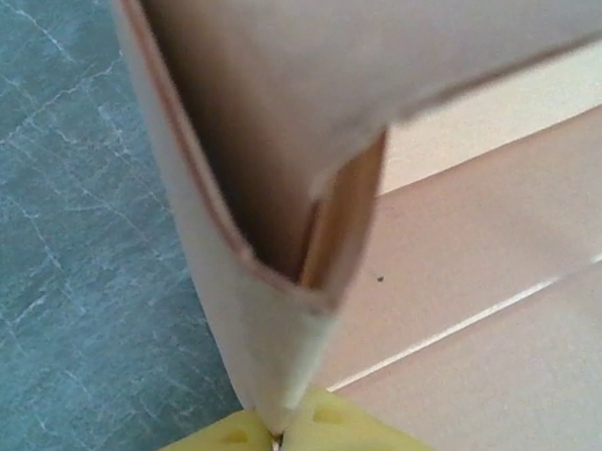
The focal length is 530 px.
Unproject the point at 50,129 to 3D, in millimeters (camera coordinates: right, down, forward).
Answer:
(-65, -25, 134)

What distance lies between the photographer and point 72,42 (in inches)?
5.61

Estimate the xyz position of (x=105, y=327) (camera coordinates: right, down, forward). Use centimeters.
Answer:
(-4.6, 2.4, 12.2)

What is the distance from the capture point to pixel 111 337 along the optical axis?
12.2 cm

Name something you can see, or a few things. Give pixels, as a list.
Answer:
- paper box [290, 62]

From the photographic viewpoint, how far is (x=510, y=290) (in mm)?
138

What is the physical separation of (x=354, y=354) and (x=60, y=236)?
77 millimetres

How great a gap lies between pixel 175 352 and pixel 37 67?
0.085 m

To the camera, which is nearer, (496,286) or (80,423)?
(80,423)

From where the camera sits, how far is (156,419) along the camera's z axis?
0.390ft

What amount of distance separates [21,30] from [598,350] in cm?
17.3

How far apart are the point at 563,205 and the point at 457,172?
30 millimetres

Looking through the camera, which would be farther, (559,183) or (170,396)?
(559,183)

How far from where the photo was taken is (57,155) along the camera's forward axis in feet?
0.434

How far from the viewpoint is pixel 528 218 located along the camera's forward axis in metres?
0.145

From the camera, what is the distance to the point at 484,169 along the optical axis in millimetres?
148

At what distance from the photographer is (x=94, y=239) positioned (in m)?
0.128
